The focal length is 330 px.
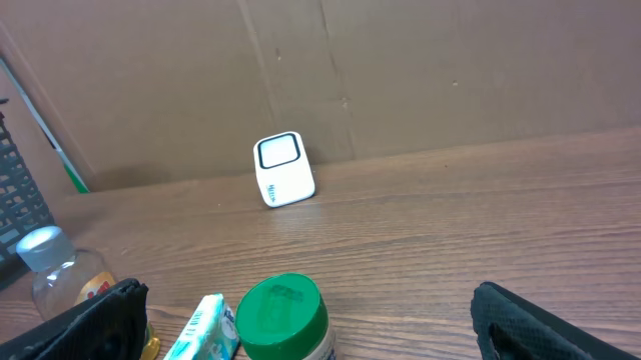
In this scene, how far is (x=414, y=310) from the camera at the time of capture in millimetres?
301

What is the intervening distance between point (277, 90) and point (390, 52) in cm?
22.1

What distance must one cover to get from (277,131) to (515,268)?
493 mm

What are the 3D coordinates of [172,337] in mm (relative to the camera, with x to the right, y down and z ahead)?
(-156, 172, 348)

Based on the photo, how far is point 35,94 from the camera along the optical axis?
0.831 m

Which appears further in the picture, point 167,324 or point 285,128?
point 285,128

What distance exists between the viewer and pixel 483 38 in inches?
19.63

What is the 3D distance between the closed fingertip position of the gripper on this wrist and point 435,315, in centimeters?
24.0

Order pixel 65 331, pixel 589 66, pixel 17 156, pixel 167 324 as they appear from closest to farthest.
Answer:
pixel 65 331
pixel 167 324
pixel 589 66
pixel 17 156

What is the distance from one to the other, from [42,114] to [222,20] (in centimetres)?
63.4

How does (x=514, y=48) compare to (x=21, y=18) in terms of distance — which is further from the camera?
(x=21, y=18)

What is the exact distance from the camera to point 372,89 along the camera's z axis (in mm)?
583

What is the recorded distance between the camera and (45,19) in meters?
0.707

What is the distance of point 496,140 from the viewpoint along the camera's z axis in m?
0.567

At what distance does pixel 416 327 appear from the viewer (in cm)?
28.6

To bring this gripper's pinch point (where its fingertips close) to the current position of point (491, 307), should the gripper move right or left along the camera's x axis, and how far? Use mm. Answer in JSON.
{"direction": "right", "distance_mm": 46}

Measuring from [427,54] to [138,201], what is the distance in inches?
27.13

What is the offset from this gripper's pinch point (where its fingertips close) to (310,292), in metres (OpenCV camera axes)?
(-0.005, 0.049, 0.143)

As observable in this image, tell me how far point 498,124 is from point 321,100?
31.5 cm

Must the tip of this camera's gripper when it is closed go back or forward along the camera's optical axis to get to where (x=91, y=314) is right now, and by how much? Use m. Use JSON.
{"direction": "back", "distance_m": 0.023}

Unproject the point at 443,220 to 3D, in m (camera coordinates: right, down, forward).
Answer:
(0.158, 0.053, 0.408)

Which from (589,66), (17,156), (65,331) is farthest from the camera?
(17,156)

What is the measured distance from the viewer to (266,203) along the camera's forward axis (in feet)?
1.796

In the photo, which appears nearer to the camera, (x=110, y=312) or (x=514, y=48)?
(x=110, y=312)

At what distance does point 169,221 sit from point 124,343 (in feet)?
1.883

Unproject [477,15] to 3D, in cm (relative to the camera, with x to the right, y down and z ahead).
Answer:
(24.1, -24.7, 48.6)

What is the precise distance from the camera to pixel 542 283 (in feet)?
0.956
